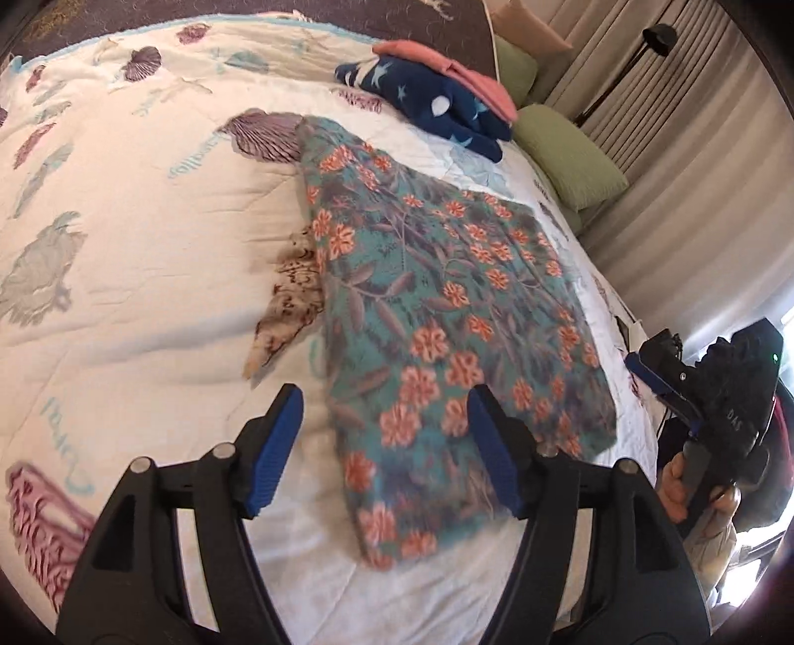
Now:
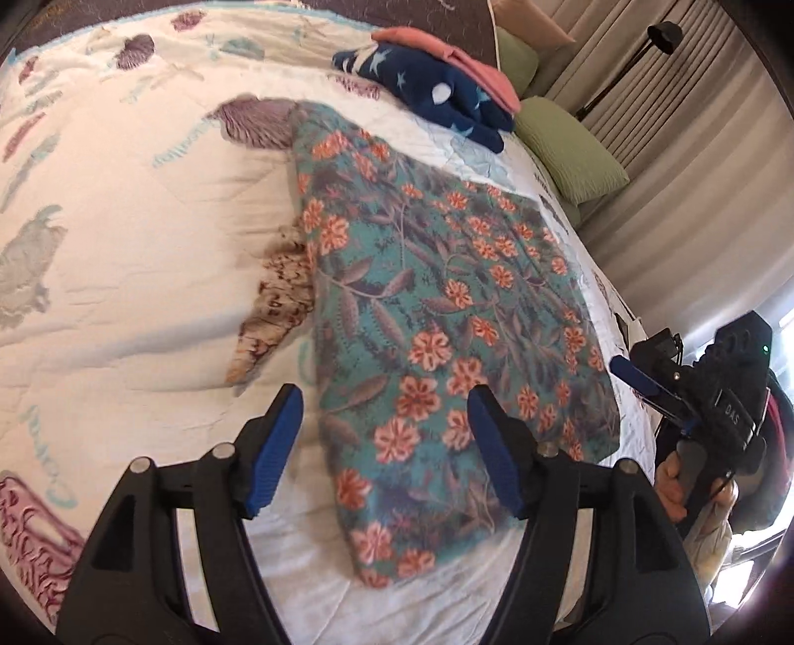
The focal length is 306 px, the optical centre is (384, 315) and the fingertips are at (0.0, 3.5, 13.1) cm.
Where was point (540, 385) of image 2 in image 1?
[535, 379]
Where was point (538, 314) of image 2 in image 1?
[533, 314]
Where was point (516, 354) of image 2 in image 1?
[511, 349]
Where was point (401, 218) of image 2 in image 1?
[402, 226]
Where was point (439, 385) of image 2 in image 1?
[438, 376]
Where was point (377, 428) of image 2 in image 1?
[381, 413]
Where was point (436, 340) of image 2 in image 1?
[435, 335]
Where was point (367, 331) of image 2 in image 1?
[373, 326]
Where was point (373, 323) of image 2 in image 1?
[378, 319]
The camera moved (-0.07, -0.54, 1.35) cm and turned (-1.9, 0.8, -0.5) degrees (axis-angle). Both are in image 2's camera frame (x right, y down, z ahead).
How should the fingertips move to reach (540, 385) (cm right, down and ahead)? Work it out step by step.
Same point in image 1: (535, 379)
Lens distortion: noticeable, but triangulation still works here
With the camera's turn undone = (535, 379) rotated by (1.9, -0.8, 0.5) degrees = (528, 369)
Shift in y = 369 - 385 = -16 px
Pixels from centre = 369 - 315 = 54 px
Depth = (focal length * move down - pixels from centre * move ahead) / shift = (306 * (-0.54) - 54 * 1.35) / (-16) = (-165.24 - 72.9) / (-16) = -238.14 / (-16) = 14.9 cm
Right of the camera ~ 8.5 cm
Down from the camera ~ 3.8 cm
From the fingertips = (right, down, depth) - fingertips = (8.5, 3.8, 14.9) - (0.0, 3.5, 13.1) = (8.5, 0.3, 1.8) cm
Between the fingers? no
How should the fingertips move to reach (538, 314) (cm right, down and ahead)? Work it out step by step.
Same point in image 1: (533, 314)
Lens distortion: too large to triangulate
Estimated depth ~ 18.1 cm
Right of the camera ~ 10.0 cm
Down from the camera ~ 0.0 cm
From the fingertips = (right, down, depth) - fingertips = (10.0, 0.0, 18.1) - (0.0, 3.5, 13.1) = (10.0, -3.5, 5.0) cm
Between the fingers? no
